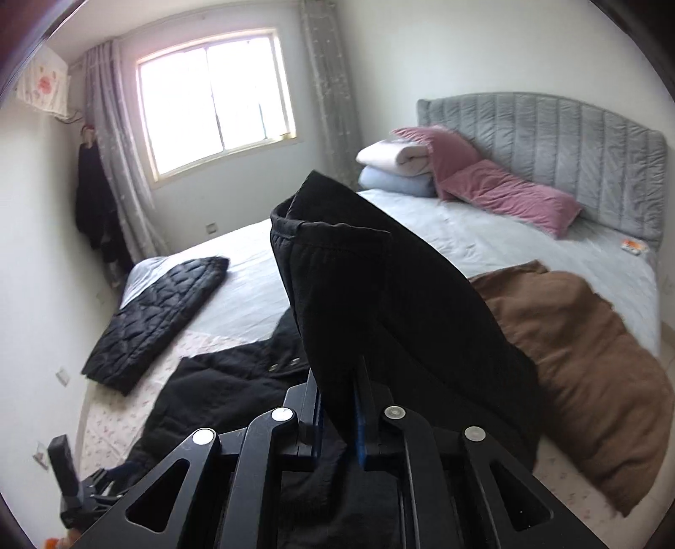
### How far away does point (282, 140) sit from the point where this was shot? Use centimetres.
197.5 cm

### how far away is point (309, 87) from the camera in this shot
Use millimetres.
1834 mm

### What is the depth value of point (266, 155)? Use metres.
1.965 m

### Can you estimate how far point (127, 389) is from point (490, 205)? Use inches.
55.7 in

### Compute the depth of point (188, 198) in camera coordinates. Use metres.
1.767 m

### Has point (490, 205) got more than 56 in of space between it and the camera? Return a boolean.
false

